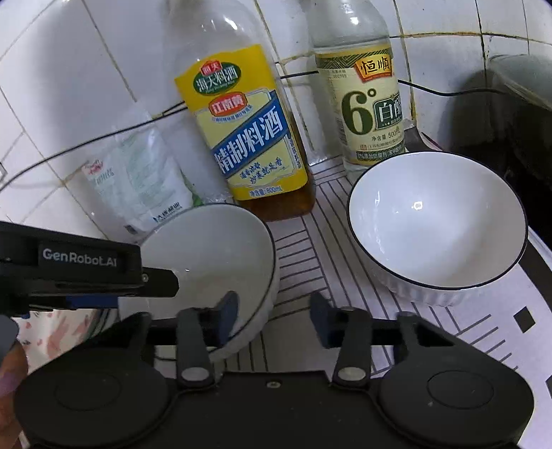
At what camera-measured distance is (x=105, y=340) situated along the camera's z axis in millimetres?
65

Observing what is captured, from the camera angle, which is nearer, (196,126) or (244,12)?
(244,12)

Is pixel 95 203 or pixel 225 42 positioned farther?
pixel 95 203

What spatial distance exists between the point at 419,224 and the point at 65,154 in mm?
368

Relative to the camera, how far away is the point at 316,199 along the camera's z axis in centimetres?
26.1

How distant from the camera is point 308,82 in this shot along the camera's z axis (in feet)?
0.80

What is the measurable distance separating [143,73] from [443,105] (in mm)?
356

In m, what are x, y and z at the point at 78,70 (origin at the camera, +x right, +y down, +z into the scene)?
(-0.200, -0.161, 0.182)

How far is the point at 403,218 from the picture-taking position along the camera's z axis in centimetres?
19.1

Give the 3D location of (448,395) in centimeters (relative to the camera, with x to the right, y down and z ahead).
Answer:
(3.8, 3.7, 4.0)

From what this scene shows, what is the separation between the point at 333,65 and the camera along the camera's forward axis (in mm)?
174

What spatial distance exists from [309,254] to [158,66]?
230 millimetres

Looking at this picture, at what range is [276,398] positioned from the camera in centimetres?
4.9

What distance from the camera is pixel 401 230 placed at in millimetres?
189

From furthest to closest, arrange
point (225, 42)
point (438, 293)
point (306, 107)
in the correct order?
point (306, 107), point (225, 42), point (438, 293)

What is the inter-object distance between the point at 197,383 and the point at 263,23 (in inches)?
10.42

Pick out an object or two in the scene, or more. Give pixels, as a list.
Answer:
- dark appliance [518, 134]

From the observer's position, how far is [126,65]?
0.20m
